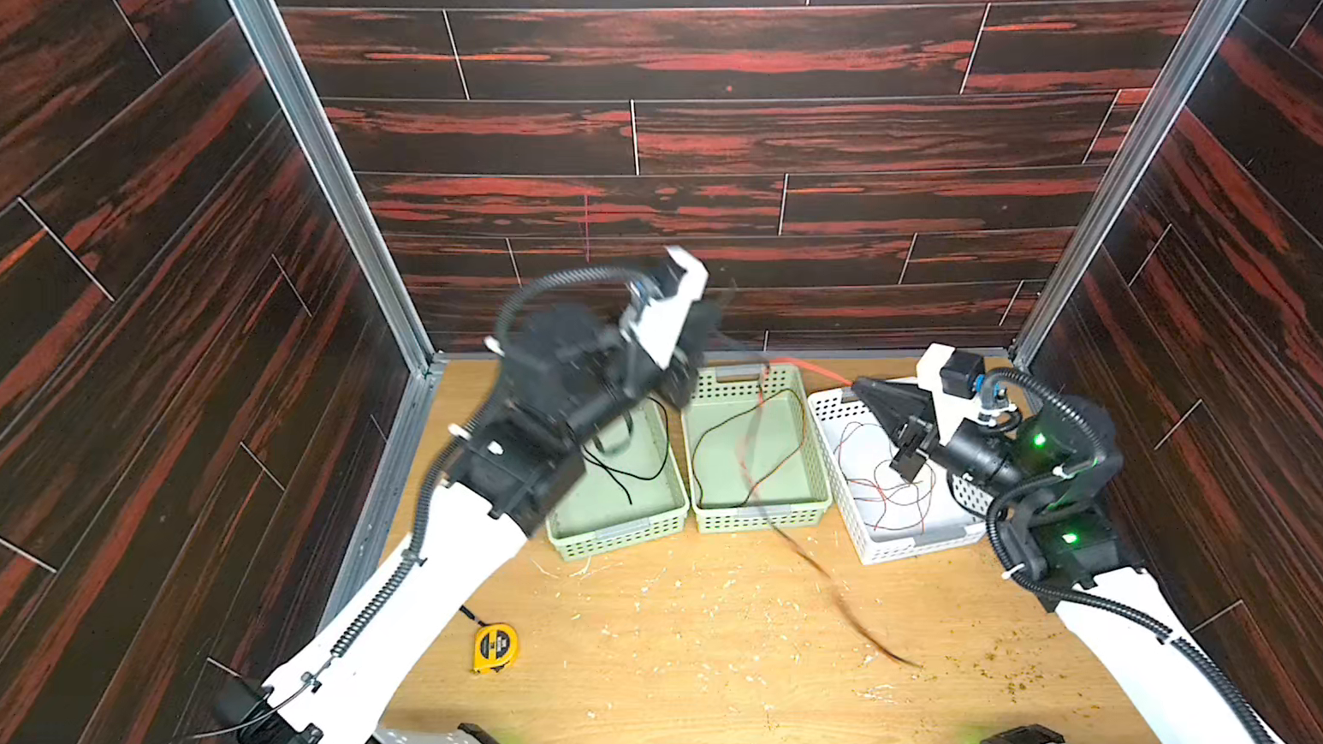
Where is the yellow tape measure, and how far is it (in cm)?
(495, 645), 85.9 cm
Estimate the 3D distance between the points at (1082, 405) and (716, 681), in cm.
57.3
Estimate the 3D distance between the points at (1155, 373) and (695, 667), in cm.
78.2
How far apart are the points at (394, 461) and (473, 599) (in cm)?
75.1
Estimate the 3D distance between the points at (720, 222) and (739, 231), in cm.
3.5
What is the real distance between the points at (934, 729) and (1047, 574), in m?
0.390
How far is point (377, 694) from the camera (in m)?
0.437
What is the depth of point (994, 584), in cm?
93.3
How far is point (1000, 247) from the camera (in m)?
1.076
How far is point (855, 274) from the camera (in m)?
1.084
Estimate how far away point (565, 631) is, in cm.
89.2
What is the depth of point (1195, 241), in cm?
82.8
